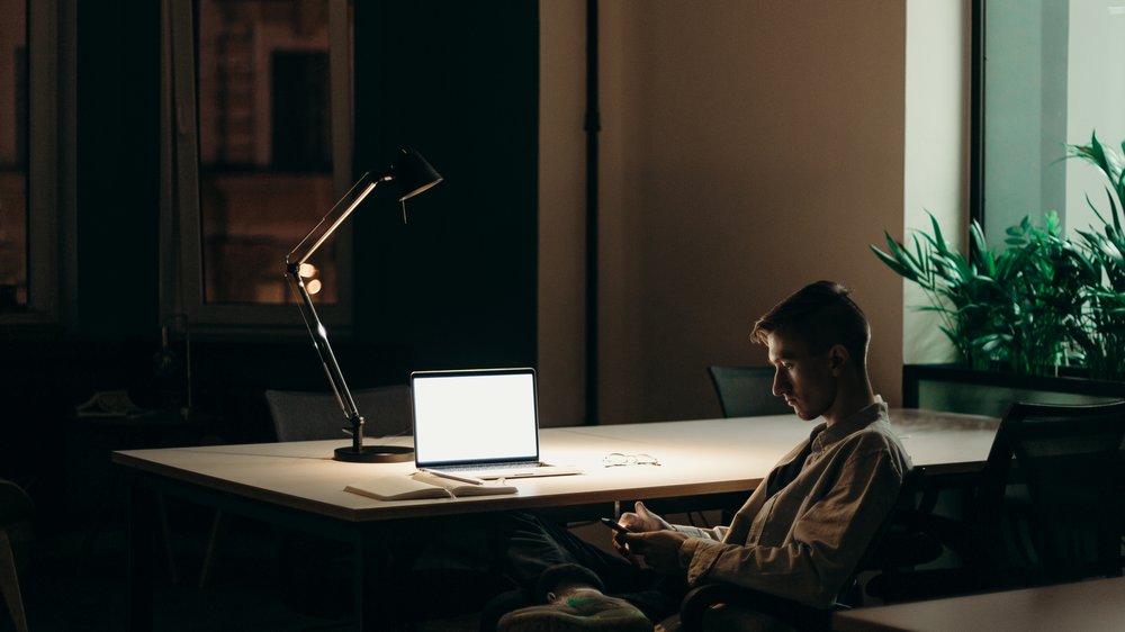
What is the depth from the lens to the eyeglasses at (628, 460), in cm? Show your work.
Opposite edges: (602, 460), (657, 459)
Real size across the line of sight ≈ 14.3 cm
Size in the image = √((657 - 602)² + (460 - 459)²) = 55 px
Focal length ≈ 1340 px
Distance from the camera = focal length · real size / size in the image = 1340 · 14.3 / 55 = 348.4 cm
